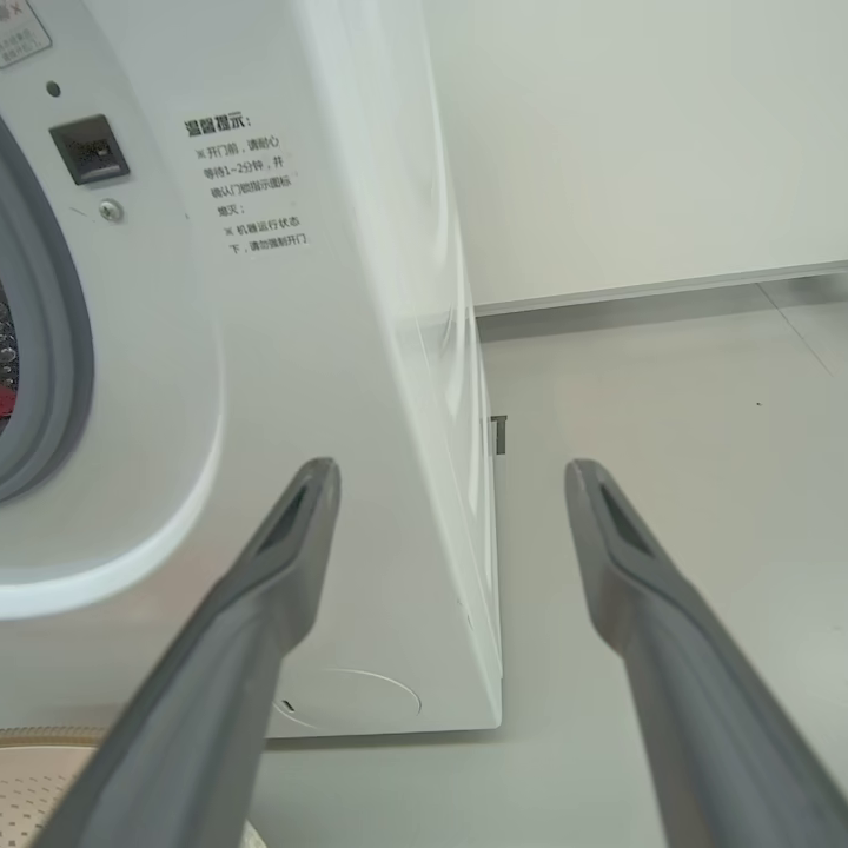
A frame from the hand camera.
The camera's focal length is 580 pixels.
Query: How wide is the printed notice at pixel [244, 160], for grasping purposes in millimetres? Leave out the unit.
Result: 33
Query: Estimate how far from the lens the washing machine is. Use millimetres. Leave out the unit.
Result: 219
Query: Give me the direct distance from the washing machine at pixel [97, 201] to the printed notice at pixel [244, 160]. Use millimetres. Leave out the unit.
Result: 71
Query: What is the depth value of the sticker at pixel [30, 39] in millimetres? Leave out the unit.
Result: 186
